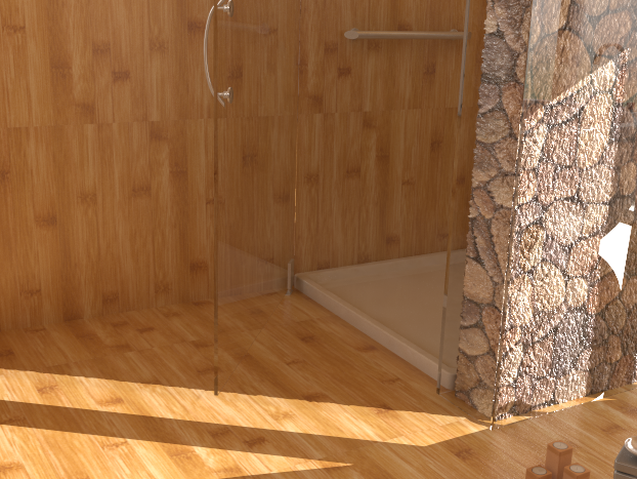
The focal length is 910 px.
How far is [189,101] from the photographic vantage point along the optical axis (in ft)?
10.1

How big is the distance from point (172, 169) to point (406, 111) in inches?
38.1

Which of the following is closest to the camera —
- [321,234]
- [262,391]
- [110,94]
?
[262,391]

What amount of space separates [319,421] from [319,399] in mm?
129

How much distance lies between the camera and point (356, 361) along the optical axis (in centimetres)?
283

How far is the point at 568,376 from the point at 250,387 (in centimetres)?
91

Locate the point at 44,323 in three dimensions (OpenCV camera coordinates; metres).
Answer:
(-0.90, 0.28, 3.05)

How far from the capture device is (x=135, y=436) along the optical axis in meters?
2.35

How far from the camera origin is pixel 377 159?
3524 millimetres

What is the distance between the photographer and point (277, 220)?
3080 millimetres

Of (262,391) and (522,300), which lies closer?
(522,300)

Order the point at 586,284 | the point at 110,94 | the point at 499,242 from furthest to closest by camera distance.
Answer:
1. the point at 110,94
2. the point at 586,284
3. the point at 499,242

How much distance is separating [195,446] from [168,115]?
122 cm

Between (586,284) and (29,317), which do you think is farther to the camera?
(29,317)

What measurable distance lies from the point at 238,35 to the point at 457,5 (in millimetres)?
1374

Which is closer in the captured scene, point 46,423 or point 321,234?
point 46,423

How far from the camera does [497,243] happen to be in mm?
2314

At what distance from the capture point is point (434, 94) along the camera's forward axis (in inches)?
141

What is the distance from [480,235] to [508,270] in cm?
13

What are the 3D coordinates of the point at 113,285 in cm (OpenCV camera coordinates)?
(-70, 16, 313)

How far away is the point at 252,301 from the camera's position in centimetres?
283

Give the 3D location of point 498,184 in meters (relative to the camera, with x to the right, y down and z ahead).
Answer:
(0.46, -0.14, 2.28)

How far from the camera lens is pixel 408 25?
3.43 m
